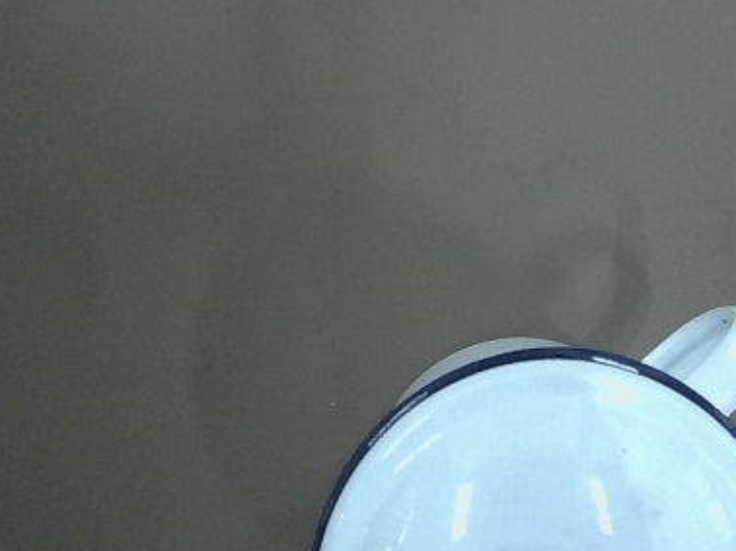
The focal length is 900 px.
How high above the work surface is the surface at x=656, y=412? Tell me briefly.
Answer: It's 109 mm up.
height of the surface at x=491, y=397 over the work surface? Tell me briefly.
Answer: It's 107 mm up.
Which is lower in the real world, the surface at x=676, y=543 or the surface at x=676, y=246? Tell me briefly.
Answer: It's the surface at x=676, y=246.
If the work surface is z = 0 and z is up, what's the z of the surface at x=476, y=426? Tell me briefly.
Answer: Its height is 108 mm.
